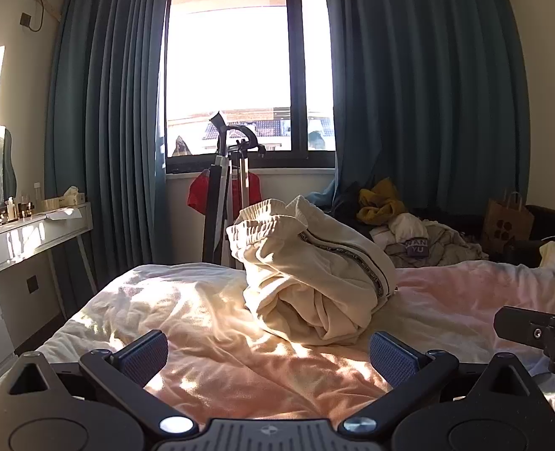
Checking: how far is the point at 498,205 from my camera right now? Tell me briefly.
The depth is 149 centimeters.
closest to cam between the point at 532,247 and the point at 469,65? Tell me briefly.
Pretty sure it's the point at 532,247.
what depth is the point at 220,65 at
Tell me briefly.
It's about 179 centimeters away.
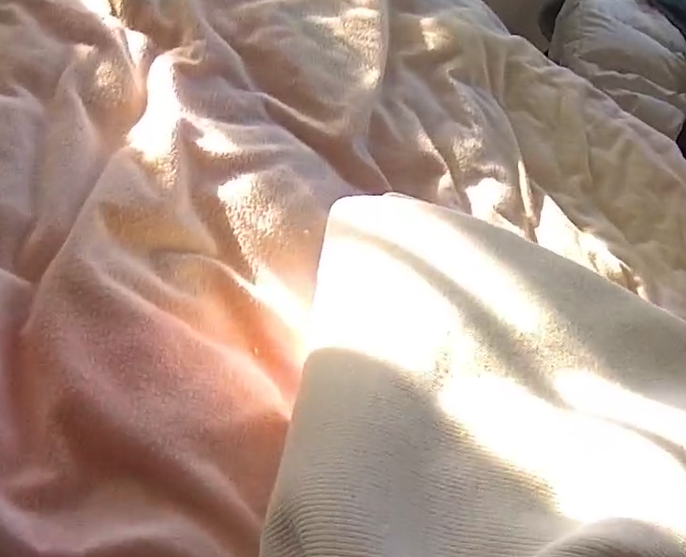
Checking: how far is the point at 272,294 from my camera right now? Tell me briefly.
The depth is 25 centimeters.
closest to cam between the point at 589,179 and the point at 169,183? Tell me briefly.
Pretty sure it's the point at 169,183.
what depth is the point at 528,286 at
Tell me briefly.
It's about 22 centimeters away.
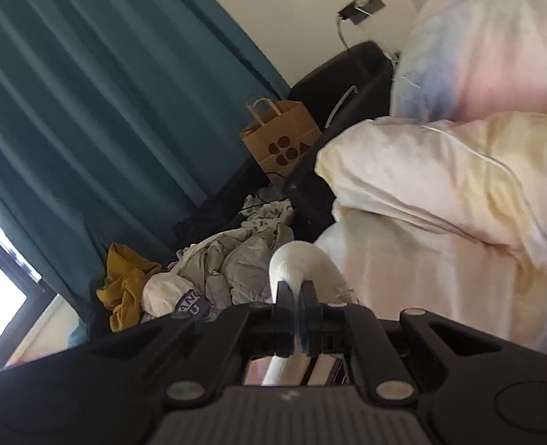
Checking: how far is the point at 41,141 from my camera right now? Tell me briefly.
The depth is 124 centimeters.
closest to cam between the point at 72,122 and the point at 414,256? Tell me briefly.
Pretty sure it's the point at 414,256.
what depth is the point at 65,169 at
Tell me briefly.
It's about 129 centimeters away.
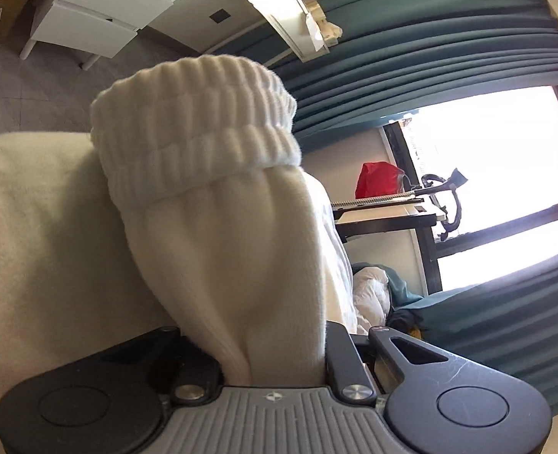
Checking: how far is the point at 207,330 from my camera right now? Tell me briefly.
The depth is 7 centimeters.
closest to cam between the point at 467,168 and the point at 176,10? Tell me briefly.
Pretty sure it's the point at 176,10.
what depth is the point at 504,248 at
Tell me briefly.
It's about 139 centimeters away.
